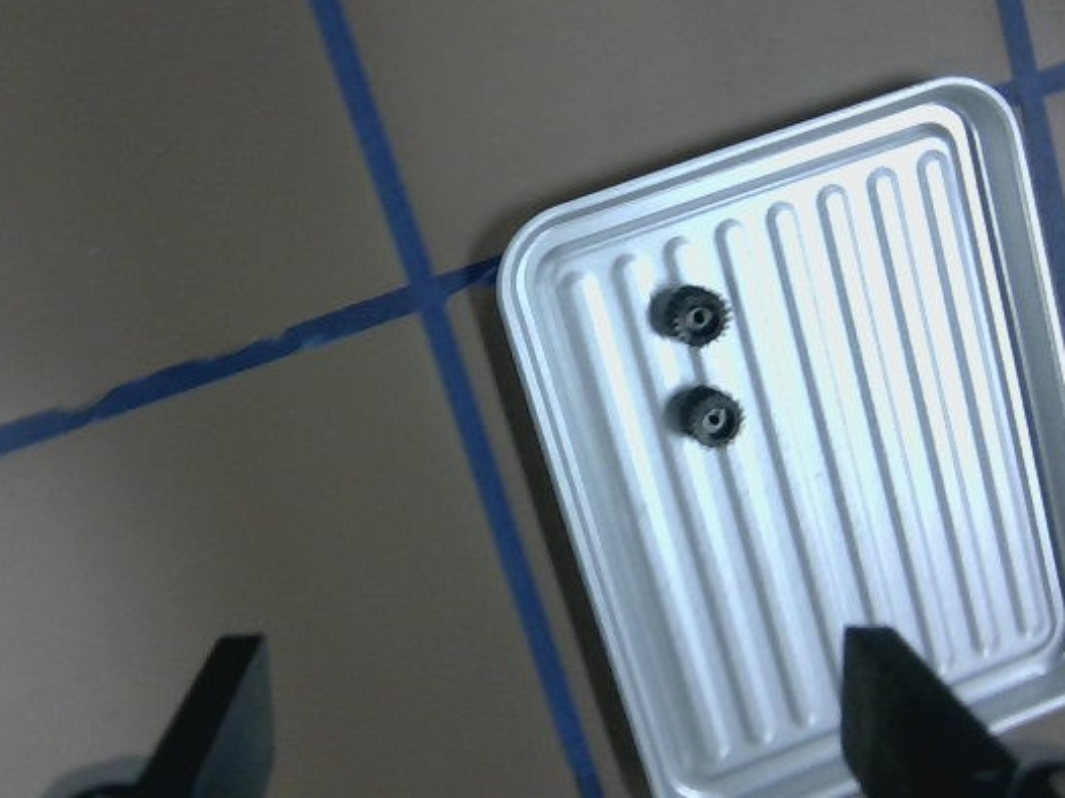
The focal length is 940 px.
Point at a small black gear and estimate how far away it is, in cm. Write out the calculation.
Position in the image: (689, 312)
Edges: (657, 299), (724, 328)
Apparent span = √((724 - 657)² + (328 - 299)²) = 73 px
True span ≈ 2.6 cm
Distance from the camera = focal length × true span / apparent span = 940 × 2.6 / 73 = 33.5 cm
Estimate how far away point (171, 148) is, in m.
0.308
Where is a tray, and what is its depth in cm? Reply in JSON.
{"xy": [902, 485], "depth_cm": 35.6}
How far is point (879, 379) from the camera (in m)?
0.347
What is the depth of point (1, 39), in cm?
29.5
